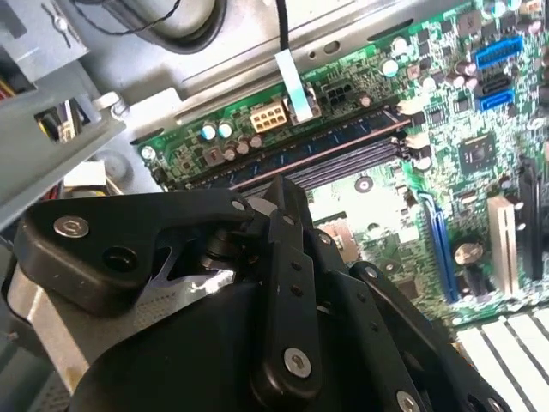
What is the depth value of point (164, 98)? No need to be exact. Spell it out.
twenty centimetres

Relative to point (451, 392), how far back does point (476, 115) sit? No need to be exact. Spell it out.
twelve centimetres

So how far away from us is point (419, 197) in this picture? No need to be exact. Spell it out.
twenty-three centimetres

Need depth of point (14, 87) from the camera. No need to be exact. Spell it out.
eighteen centimetres

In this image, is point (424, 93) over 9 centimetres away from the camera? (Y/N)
Y

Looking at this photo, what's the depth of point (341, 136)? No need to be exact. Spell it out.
eighteen centimetres

